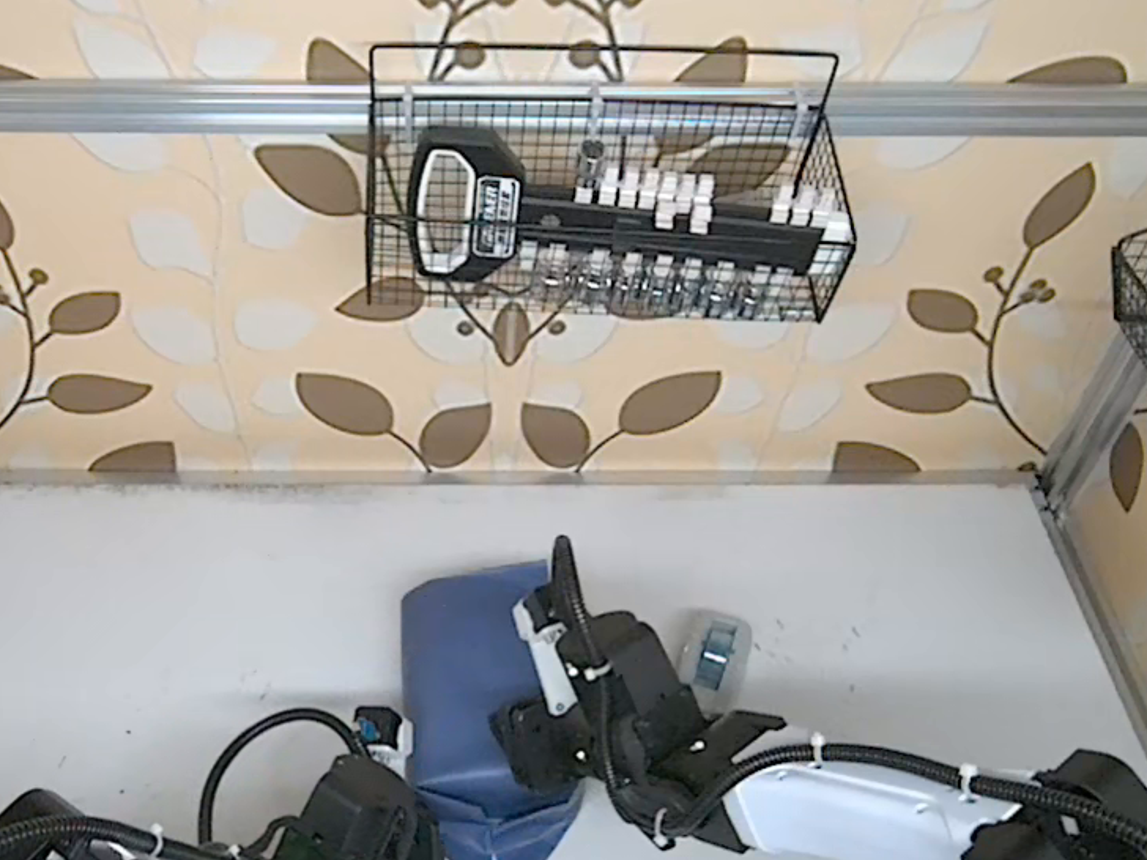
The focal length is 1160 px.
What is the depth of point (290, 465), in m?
1.256
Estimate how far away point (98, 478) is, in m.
1.255
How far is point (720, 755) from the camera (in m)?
0.687
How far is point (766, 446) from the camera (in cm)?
123.6
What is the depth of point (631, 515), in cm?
121.8
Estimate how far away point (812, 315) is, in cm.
91.5
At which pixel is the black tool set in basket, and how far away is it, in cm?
(616, 237), 86.5 cm
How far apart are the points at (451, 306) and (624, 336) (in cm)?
17.1
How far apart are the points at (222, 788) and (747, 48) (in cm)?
70.3
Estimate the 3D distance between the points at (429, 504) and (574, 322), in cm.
24.3
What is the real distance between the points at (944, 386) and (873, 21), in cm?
40.1
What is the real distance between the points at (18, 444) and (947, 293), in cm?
94.7
